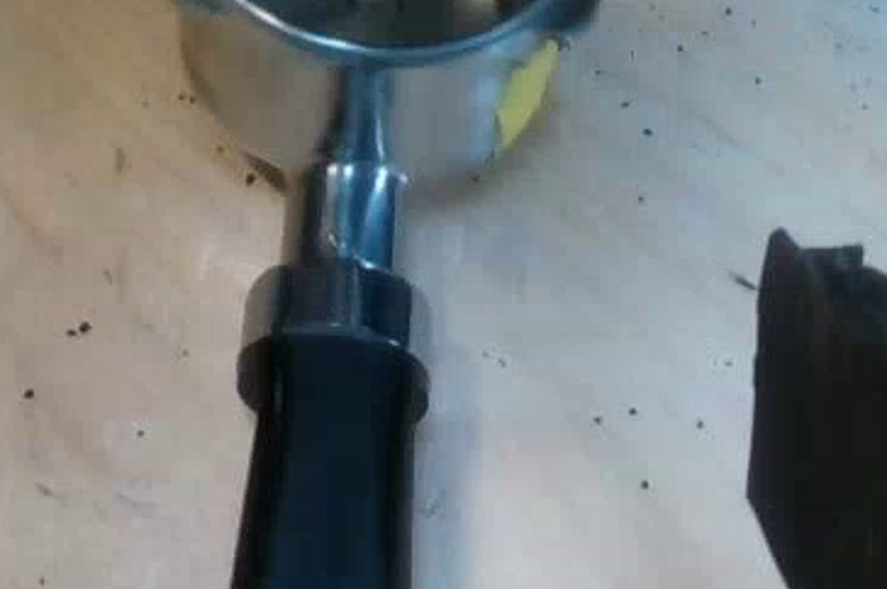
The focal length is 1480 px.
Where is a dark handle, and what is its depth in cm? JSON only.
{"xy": [322, 570], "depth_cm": 17.7}
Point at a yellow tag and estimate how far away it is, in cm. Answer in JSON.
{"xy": [527, 83], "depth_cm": 22.3}
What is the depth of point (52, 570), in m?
0.199
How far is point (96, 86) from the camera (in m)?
0.246
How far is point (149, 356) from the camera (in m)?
0.218
